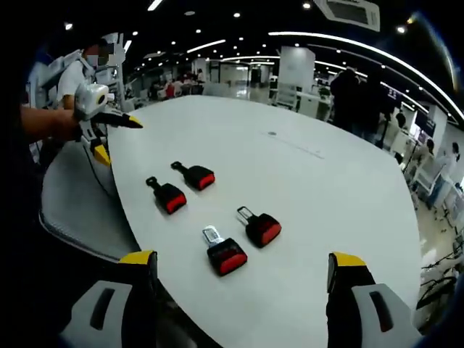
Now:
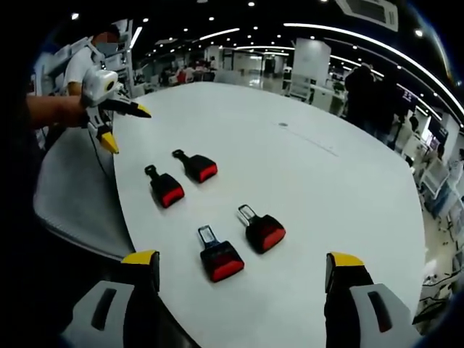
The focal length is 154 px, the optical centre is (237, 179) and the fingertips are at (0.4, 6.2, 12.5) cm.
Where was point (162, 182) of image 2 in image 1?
[165, 191]
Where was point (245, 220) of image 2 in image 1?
[244, 219]
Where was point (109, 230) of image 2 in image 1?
[114, 236]
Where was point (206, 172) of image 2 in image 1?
[205, 181]
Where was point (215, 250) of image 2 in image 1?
[221, 247]
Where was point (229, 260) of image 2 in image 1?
[234, 254]
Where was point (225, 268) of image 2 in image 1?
[230, 262]
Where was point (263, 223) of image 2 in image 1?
[260, 221]
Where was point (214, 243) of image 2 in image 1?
[219, 241]
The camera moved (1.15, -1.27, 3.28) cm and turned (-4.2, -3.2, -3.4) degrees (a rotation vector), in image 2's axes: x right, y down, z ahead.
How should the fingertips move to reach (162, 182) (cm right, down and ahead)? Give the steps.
Match in image 1: (165, 191)
Lens distortion: small
With the camera's turn undone = (165, 191) rotated by (4.2, 3.2, 3.4) degrees = (175, 176)
Disparity in x = 175 - 162 = 13 px
Pixels from centre = 175 - 237 = -62 px
Depth = (focal length · move right - pixels from centre · move ahead) / disparity = (154 · 1.15 - (-62) · 3.28) / 13 = (177.1 - (-203.36)) / 13 = 380.46 / 13 = 29.3 cm
Right of the camera ≈ -15.5 cm
Down from the camera ≈ 0.5 cm
Offset = (right, down, depth) - fingertips = (-15.5, 0.5, 29.3) - (0.4, 6.2, 12.5) = (-15.9, -5.7, 16.8) cm
Between the fingers? no
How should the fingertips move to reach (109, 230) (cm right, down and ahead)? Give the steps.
Match in image 1: (114, 236)
Lens distortion: too large to triangulate
Depth ≈ 21.0 cm
Right of the camera ≈ -24.7 cm
Down from the camera ≈ 9.9 cm
Offset = (right, down, depth) - fingertips = (-24.7, 9.9, 21.0) - (0.4, 6.2, 12.5) = (-25.1, 3.7, 8.5) cm
Between the fingers? no
